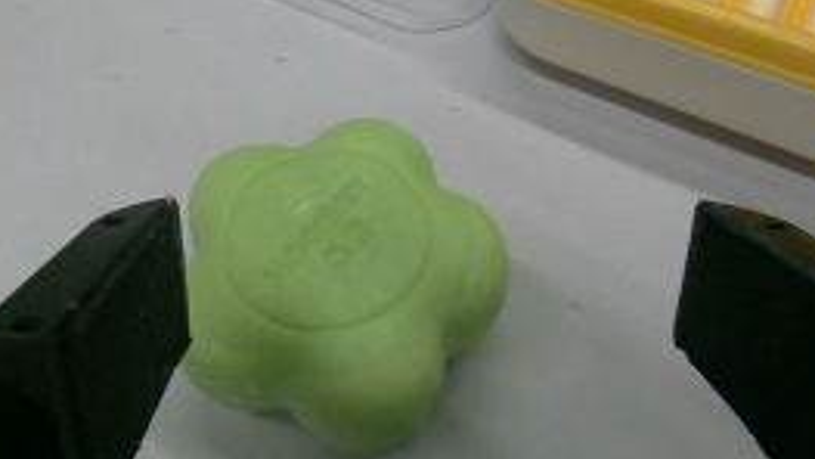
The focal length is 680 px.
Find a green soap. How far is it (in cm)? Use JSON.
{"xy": [348, 265], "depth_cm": 11.8}
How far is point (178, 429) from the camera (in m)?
0.139
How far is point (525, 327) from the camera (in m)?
0.148
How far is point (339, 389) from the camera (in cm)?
11.1
